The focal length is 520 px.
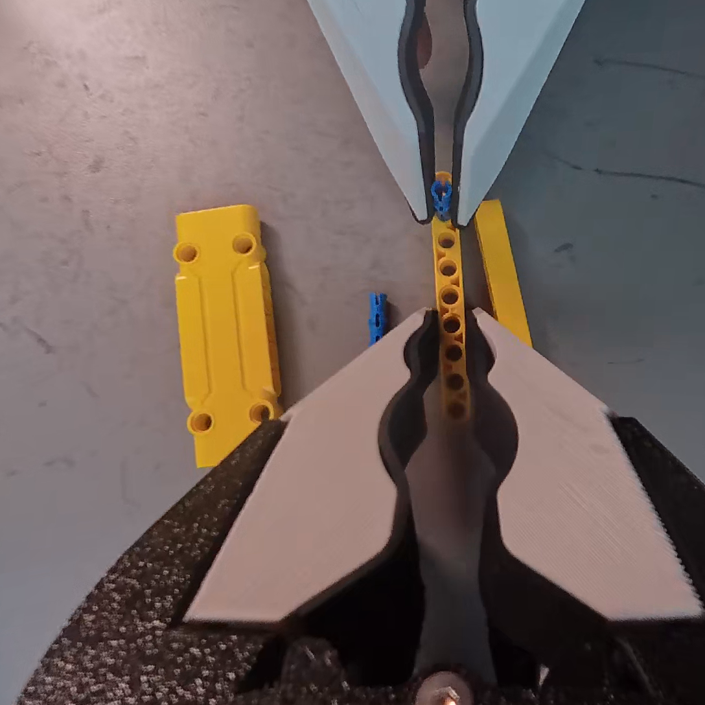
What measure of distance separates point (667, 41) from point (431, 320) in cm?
12.5

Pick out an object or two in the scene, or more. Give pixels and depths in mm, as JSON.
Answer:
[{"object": "blue pin", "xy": [444, 197], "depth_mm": 135}]

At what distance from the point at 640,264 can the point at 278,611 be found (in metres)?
0.136

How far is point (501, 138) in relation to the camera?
12.0 cm

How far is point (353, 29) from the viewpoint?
0.370ft

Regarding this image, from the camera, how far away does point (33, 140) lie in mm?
186

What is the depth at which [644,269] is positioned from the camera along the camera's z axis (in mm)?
142

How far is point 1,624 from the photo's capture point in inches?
6.35

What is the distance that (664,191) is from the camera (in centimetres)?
14.5

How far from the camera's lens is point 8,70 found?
19.2 centimetres

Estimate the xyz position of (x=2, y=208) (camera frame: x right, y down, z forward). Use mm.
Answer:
(-99, -42, 184)

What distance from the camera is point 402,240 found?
0.159 meters

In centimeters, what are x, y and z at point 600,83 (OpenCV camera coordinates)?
(8.0, -8.5, 15.5)

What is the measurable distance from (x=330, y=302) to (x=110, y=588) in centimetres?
10.0
